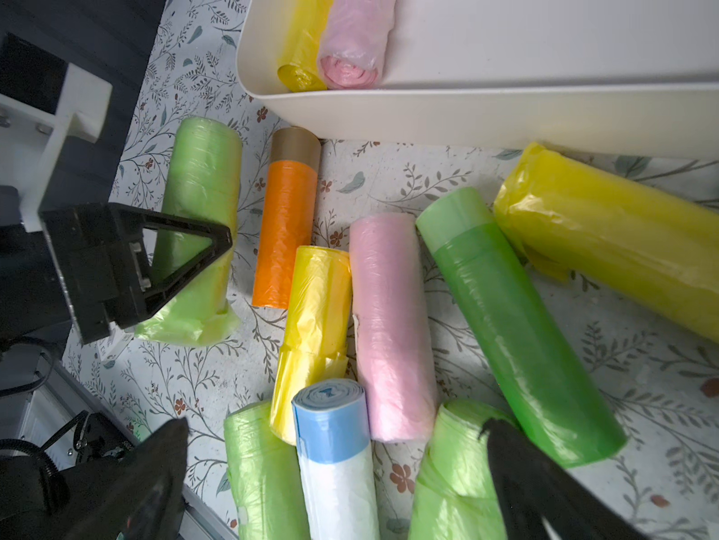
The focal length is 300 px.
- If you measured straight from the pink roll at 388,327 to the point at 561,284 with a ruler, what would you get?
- About 11.1 cm
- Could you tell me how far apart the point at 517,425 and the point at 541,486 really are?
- About 11.9 cm
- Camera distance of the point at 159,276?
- About 19.2 cm
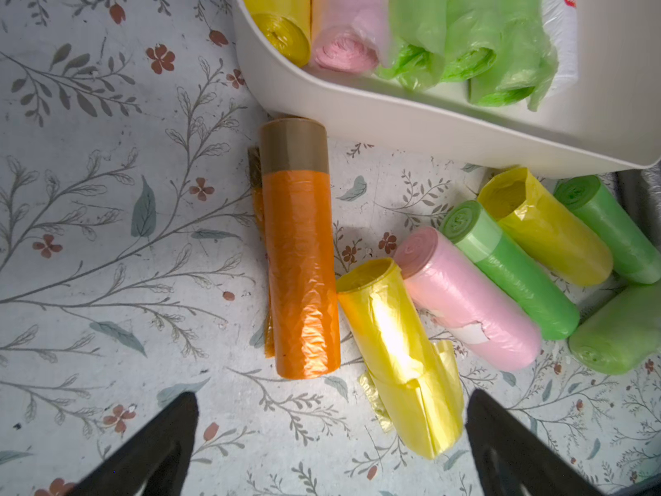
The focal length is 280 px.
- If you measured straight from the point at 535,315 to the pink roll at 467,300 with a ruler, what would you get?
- About 9.2 cm
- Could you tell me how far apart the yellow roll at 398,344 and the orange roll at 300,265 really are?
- About 7.8 cm
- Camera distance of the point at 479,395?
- About 8.9 cm
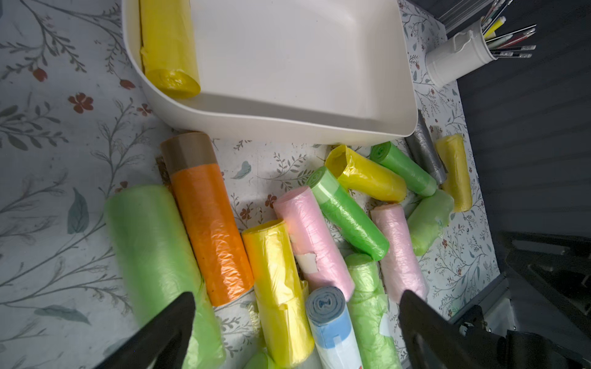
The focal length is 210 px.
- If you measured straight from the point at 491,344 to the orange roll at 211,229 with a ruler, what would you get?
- About 51.5 cm
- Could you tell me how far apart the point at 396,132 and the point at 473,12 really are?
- About 61.6 cm
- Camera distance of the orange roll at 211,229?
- About 18.4 cm
